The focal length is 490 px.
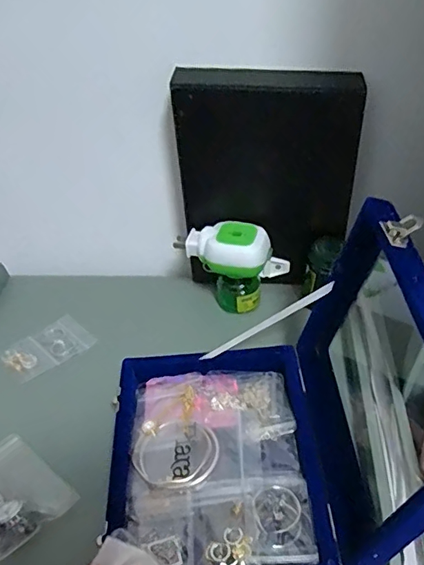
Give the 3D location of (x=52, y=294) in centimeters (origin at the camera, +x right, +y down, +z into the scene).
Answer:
(-16.8, 1.8, 55.8)

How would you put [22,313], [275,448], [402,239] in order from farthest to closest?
[22,313] > [275,448] > [402,239]

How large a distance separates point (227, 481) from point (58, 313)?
27.3cm

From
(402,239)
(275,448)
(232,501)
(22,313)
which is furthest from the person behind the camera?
(22,313)

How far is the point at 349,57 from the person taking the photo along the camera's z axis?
46.1 centimetres

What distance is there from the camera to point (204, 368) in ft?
1.428

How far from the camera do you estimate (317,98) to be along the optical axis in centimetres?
44.3

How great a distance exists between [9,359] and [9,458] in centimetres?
11.1

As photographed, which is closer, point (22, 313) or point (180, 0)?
point (180, 0)

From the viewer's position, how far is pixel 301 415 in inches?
15.23

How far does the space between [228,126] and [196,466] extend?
0.960 ft

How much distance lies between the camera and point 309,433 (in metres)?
0.370

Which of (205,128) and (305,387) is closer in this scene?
(305,387)

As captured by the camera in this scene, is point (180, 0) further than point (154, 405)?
Yes

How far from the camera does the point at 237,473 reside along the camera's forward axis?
35.2 centimetres

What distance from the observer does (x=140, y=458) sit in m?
0.373

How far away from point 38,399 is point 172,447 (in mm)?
153

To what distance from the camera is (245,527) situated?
31.9cm

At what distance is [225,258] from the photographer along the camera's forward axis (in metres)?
0.474

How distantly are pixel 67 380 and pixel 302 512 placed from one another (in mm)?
257

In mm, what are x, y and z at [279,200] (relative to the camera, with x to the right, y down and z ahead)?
(68, -77, 497)

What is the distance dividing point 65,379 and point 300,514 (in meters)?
0.257

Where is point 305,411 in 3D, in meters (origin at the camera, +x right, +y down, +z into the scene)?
(0.077, 0.106, 0.386)
